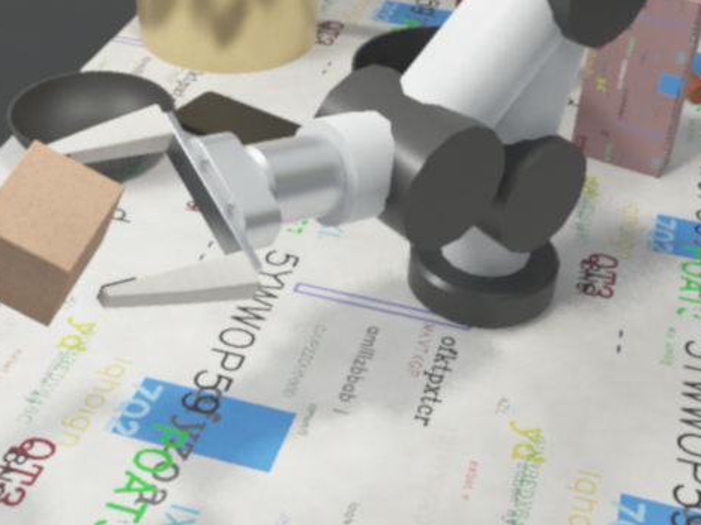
1. need distance the box located at (643, 81) to the pot located at (245, 2)
I need it in inches. Tell me briefly.
It comes to 15.6 in.
2. The box located at (643, 81) vs point (164, 60): is the first one farther from the camera?
no
3. Compare the depth of point (261, 48) and point (682, 84); which is closer to the camera? Tell me briefly.
That would be point (682, 84).
4. What depth would a depth sensor at the camera report for the pot located at (245, 2) in inches? Tell me briefly.
45.1 in, roughly.
5. Depth check: which is nearer the camera, point (547, 206) or point (224, 71)? Tell me briefly.
Point (547, 206), by the look of it.
